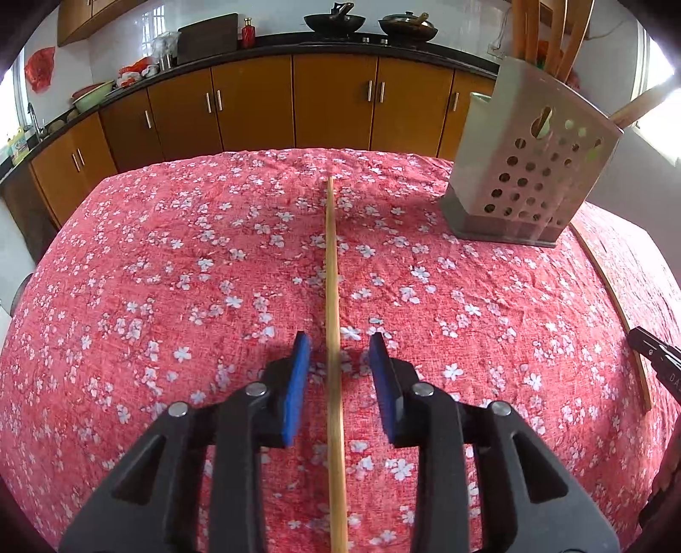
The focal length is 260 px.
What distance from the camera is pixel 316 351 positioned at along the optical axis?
0.128m

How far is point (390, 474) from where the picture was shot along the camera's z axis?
0.089m

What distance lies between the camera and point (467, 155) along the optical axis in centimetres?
16.2

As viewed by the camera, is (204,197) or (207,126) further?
(207,126)

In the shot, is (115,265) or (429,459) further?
(115,265)

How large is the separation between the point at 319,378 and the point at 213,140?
136.9cm

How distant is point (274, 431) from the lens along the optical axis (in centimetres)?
6.3

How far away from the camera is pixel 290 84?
0.918 meters

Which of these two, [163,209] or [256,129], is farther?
[256,129]

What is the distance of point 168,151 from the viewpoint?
1074 mm

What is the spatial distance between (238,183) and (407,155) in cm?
19.1

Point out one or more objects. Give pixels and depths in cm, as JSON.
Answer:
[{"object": "grey perforated plastic utensil holder", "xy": [527, 178], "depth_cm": 14.1}, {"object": "counter", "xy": [127, 297], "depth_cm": 13.8}, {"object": "long pale bamboo chopstick", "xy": [332, 297], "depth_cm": 14.5}]

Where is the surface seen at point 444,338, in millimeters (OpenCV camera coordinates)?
(58, 34, 134)

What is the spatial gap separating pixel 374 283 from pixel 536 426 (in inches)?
5.23

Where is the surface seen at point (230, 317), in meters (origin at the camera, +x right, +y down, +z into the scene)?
(-0.061, 0.022, 0.137)

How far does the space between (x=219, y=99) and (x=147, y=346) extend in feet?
4.158

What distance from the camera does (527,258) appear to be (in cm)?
18.0

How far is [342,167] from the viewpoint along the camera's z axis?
0.246m
